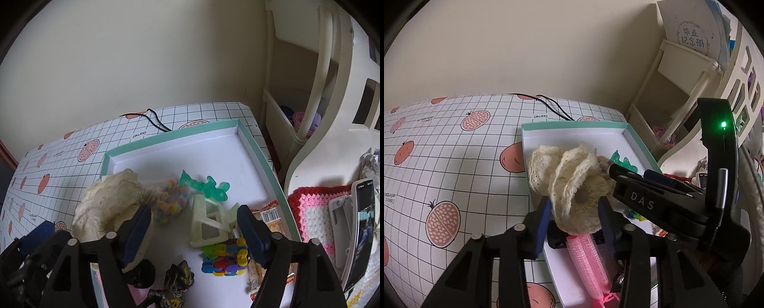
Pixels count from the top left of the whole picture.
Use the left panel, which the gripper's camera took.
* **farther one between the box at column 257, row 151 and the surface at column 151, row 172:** the surface at column 151, row 172
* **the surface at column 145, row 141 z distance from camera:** 22.3 cm
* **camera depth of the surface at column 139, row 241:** 8.1 cm
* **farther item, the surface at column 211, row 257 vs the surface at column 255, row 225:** the surface at column 211, row 257
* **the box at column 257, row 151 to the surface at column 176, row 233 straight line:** 14.3 cm
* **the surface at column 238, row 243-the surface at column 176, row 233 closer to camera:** the surface at column 238, row 243
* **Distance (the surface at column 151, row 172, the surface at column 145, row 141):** 5.2 cm
